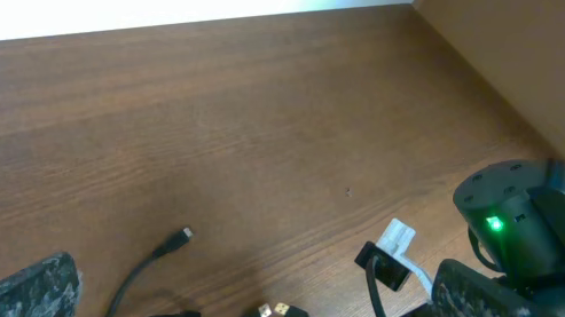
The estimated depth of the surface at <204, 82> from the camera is 54 centimeters.
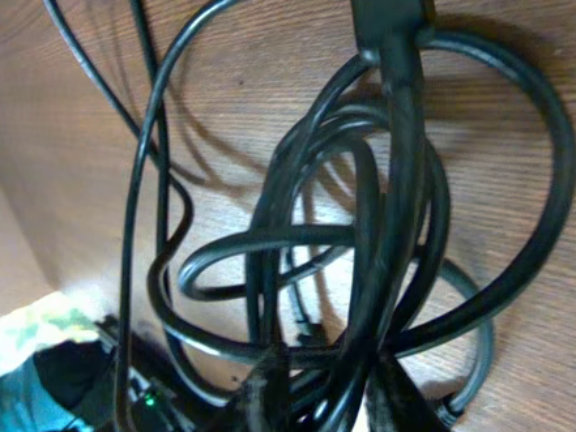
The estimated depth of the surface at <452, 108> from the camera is 12 centimeters.
